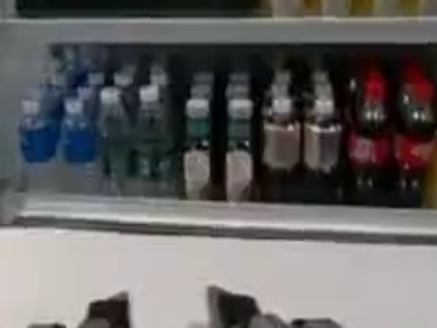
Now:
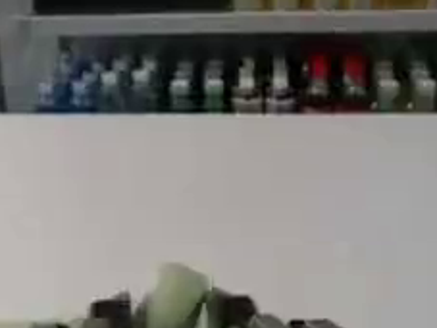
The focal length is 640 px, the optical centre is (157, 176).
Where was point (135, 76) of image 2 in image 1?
[142, 94]
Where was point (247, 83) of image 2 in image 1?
[282, 105]
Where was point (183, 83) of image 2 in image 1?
[202, 104]
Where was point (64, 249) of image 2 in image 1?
out of view
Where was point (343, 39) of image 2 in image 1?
[406, 50]
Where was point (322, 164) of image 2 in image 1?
out of view
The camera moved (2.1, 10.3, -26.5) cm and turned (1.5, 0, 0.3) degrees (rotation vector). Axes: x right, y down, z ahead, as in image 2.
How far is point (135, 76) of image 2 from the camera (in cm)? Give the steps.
Match in image 1: (142, 94)
Lens distortion: small
Without the rotation = (142, 94) rotated by (-1.5, 0, -0.3) degrees = (142, 111)
Disparity in y = 111 − 76 = 35 px
Pixels from centre = 111 − 176 = -65 px
Depth = (focal length × move down − pixels from centre × move ahead) ÷ disparity = (640 × 10.3 − (-65) × (-26.5)) ÷ 35 = (6592 − 1722.5) ÷ 35 = 4869.5 ÷ 35 = 139.1 cm
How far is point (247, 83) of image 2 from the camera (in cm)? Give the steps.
Match in image 1: (282, 105)
Lens distortion: small
Without the rotation = (282, 105) rotated by (-1.5, 0, -0.3) degrees = (281, 121)
Disparity in y = 121 − 83 = 38 px
Pixels from centre = 121 − 176 = -55 px
Depth = (focal length × move down − pixels from centre × move ahead) ÷ disparity = (640 × 10.3 − (-55) × (-26.5)) ÷ 38 = (6592 − 1457.5) ÷ 38 = 5134.5 ÷ 38 = 135.1 cm
